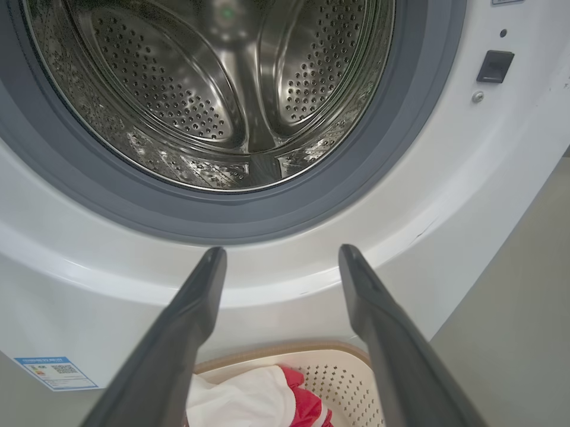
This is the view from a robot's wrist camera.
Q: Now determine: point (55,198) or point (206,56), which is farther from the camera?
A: point (206,56)
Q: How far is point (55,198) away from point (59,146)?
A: 52 millimeters
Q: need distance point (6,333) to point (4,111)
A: 278 millimeters
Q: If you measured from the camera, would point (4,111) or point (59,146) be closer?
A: point (4,111)
